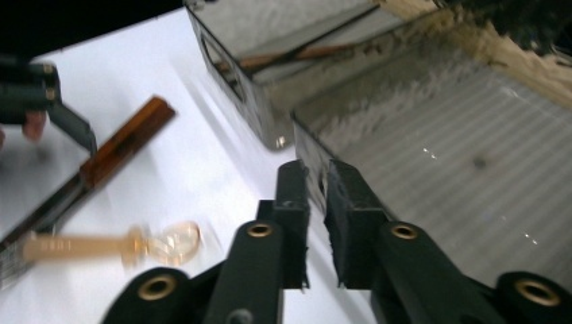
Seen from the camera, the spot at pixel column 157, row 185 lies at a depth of 24 centimeters.
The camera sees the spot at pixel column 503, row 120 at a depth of 25 centimeters.
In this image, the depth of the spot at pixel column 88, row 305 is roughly 19 centimeters.
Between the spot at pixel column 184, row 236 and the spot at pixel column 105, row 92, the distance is 21 centimeters.
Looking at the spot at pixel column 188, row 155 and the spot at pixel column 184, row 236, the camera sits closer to the spot at pixel column 184, row 236.
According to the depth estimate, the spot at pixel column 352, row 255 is 8 centimeters from the camera.
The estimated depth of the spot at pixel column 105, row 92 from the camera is 32 centimeters.
